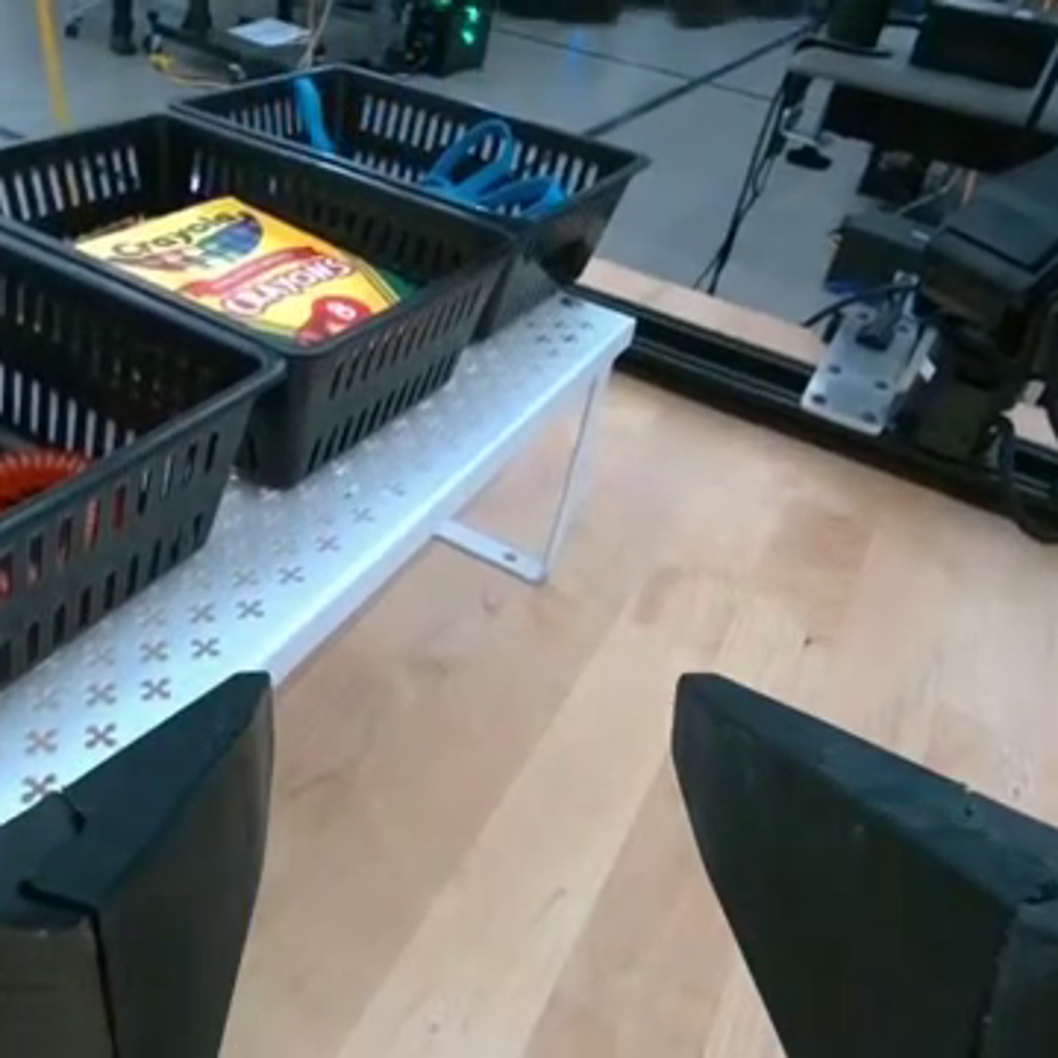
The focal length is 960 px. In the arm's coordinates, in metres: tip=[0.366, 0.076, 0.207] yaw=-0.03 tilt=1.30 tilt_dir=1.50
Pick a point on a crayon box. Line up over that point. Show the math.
Crayon box: pixel (236, 263)
Where the gripper would land: below the image
Gap right in the image ≈ -0.053 m
Gap up in the image ≈ 0.206 m
Image right, in the arm's axes = (cos(yaw), sin(yaw)) = (cos(-0.03), sin(-0.03)) = (1.000, -0.030)
Image up, in the arm's axes = (-sin(yaw), cos(yaw)) = (0.030, 1.000)
Move = gap right × image right + gap up × image up = -0.053 × (1.000, -0.030) + 0.206 × (0.030, 1.000) = (-0.047, 0.208) m
Goal = tip + move = (0.366, 0.076) + (-0.047, 0.208) = (0.319, 0.284) m
Distance to move = √((-0.047)² + 0.208²) = 0.213 m
Lined up before moving (within 0.02 m)? 0.213 ≥ 0.02, so no
